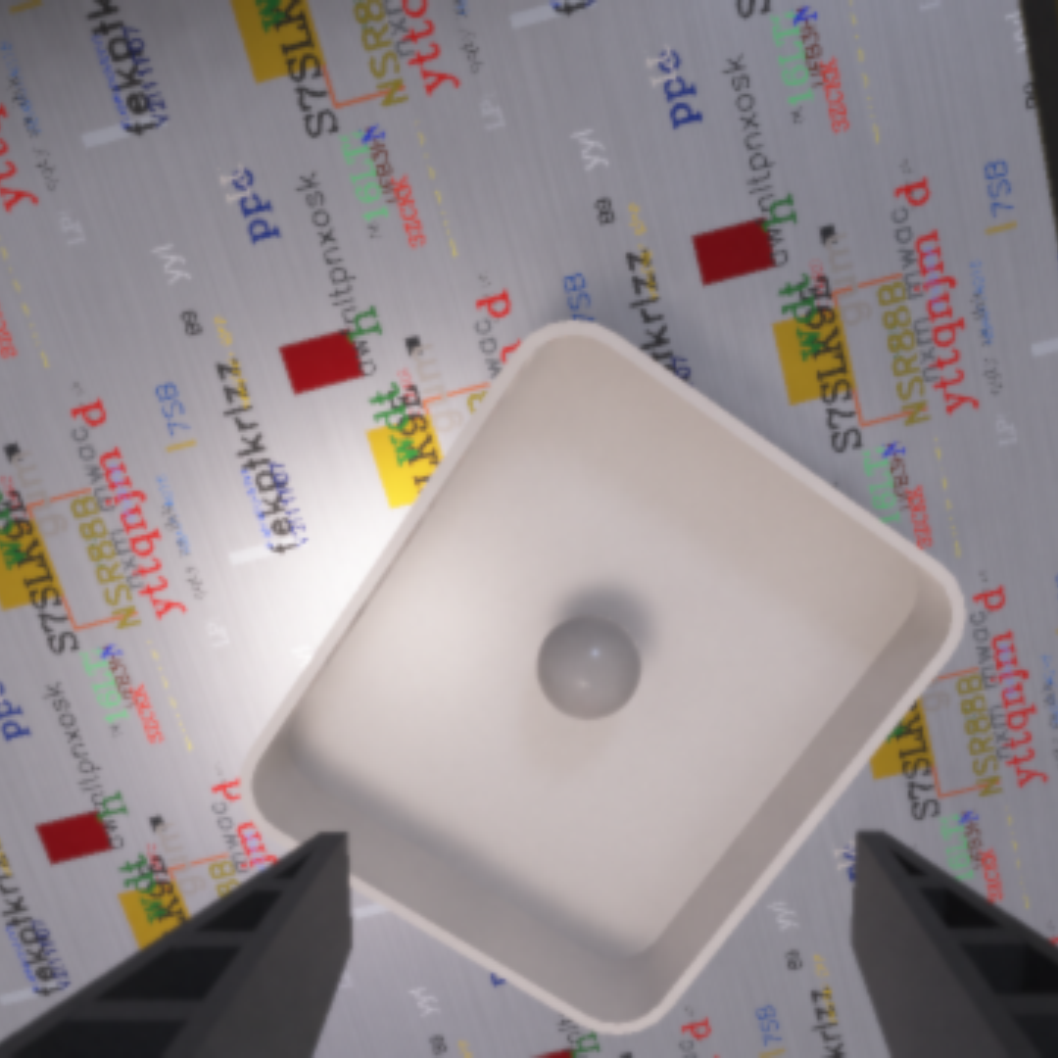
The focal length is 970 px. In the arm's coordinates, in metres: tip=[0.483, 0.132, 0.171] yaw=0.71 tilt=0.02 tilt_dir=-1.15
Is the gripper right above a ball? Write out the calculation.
Ball: pixel (589, 665)
Where the gripper would land: (608, 531)
Gap right in the picture ≈ -0.006 m
Gap up in the picture ≈ -0.039 m
Picture right, in the arm's axes = (cos(yaw), sin(yaw)) = (cos(0.71), sin(0.71)) = (0.758, 0.652)
Picture up, in the arm's axes = (-sin(yaw), cos(yaw)) = (-0.652, 0.758)
Move = gap right * picture right + gap up * picture up = -0.006 * (0.758, 0.652) + (-0.039) * (-0.652, 0.758) = (0.021, -0.033) m
Goal = tip + move = (0.483, 0.132) + (0.021, -0.033) = (0.504, 0.099) m
Distance to move = sqrt(0.021^2 + (-0.033)^2) = 0.039 m
Lined up (within 0.02 m)? 0.039 >= 0.02, so no
